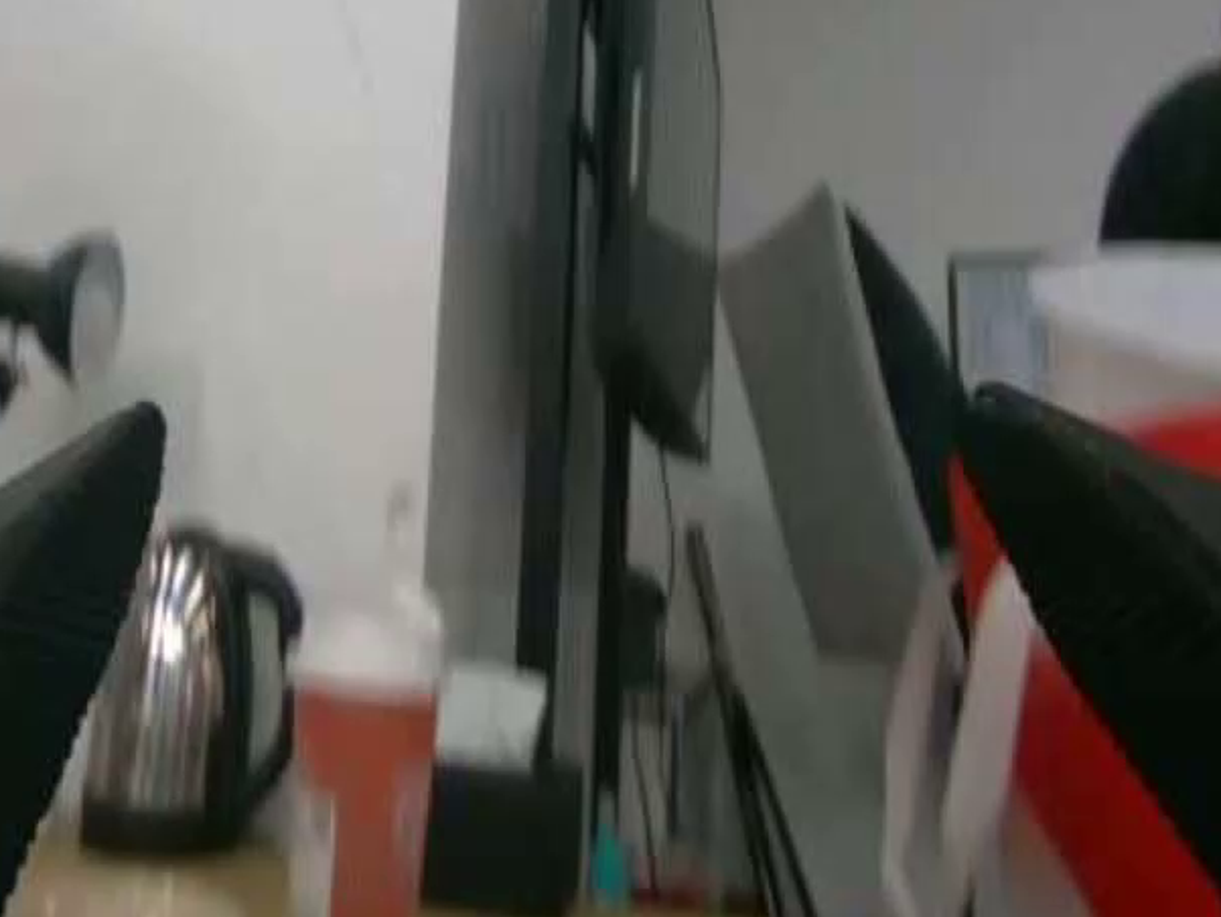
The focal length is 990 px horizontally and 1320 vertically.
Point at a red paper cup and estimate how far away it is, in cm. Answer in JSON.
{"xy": [353, 826], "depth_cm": 49.1}
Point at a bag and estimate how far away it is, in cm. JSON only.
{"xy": [1082, 808], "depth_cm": 35.8}
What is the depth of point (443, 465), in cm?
107.8
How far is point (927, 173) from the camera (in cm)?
319.9
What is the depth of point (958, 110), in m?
3.205
